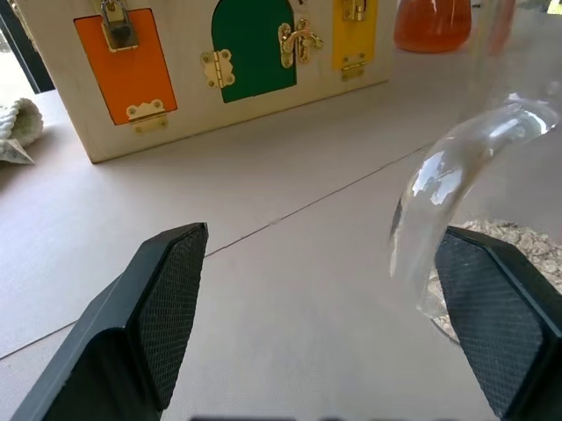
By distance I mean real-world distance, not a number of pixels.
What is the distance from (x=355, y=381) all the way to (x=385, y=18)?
0.995 feet

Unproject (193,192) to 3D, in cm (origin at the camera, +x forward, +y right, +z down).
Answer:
(22.0, -5.5, -1.3)

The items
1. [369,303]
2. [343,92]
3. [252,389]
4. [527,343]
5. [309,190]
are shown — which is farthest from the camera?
[343,92]

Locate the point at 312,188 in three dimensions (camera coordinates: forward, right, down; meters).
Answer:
(0.215, 0.019, -0.015)

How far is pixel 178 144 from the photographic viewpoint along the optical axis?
27.0 cm

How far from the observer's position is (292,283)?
16.0cm

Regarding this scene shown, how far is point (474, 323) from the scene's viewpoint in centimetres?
7.8

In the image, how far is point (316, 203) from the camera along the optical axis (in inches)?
8.03

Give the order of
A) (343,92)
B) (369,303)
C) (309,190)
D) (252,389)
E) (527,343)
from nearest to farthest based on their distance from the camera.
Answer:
(527,343) → (252,389) → (369,303) → (309,190) → (343,92)

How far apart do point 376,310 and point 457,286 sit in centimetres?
6.3

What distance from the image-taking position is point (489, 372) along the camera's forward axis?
0.238 ft

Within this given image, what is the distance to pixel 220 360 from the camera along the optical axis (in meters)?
0.13

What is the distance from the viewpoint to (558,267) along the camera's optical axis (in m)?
0.13

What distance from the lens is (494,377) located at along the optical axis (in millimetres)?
70

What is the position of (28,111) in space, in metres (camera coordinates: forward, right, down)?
(0.285, -0.211, -0.085)

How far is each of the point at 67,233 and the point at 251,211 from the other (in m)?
0.11

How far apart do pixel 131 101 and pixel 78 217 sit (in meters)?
0.09

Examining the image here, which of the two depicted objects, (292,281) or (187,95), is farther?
(187,95)

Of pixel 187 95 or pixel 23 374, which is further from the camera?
pixel 187 95

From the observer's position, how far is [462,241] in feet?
0.28

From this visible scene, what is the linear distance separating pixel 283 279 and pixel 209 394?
0.194 feet

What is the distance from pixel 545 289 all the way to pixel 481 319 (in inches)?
0.60

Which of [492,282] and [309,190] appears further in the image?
[309,190]
